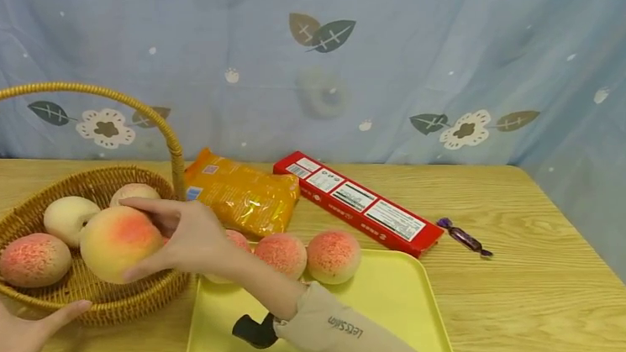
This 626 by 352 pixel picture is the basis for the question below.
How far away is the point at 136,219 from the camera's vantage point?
350 millimetres

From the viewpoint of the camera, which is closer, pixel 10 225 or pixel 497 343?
pixel 10 225

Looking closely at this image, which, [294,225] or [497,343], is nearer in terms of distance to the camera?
[497,343]

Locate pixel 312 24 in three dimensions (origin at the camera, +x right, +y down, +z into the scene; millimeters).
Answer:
(-3, -221, 533)

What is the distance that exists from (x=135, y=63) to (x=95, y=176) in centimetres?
19.0

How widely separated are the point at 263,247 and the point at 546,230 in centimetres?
46.5

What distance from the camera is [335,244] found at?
495 millimetres

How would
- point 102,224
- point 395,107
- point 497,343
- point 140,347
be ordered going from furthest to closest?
1. point 395,107
2. point 497,343
3. point 140,347
4. point 102,224

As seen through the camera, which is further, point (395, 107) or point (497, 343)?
point (395, 107)

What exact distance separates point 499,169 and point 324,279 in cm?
49.0

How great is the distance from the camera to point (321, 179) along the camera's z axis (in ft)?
2.142

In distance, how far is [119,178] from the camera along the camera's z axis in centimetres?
54.0

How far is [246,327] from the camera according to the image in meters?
0.378

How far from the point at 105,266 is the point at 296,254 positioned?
0.229m

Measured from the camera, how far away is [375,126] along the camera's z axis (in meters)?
0.691

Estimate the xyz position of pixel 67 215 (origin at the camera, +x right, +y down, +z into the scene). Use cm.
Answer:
(-31.1, 5.5, 45.3)

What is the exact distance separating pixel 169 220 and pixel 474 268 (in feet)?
1.454

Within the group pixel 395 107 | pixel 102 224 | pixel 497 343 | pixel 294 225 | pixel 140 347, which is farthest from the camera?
pixel 395 107

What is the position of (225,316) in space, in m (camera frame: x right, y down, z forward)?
(-0.106, 0.189, 0.455)

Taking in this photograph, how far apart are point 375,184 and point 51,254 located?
517mm

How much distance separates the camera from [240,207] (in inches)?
22.55

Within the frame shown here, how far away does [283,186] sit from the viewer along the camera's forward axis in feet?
2.009

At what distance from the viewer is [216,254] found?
1.101ft
